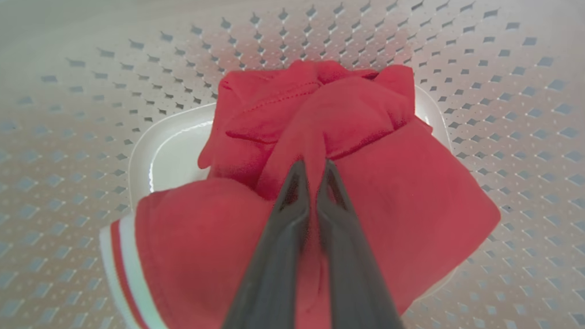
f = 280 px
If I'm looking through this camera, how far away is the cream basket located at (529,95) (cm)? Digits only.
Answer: 16.2
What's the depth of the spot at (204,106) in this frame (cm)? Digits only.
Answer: 22.5
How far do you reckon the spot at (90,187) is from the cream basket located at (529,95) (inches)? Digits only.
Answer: 10.7
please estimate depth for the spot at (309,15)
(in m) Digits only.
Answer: 0.147
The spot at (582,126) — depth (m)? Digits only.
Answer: 0.138
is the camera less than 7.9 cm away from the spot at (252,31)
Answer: no
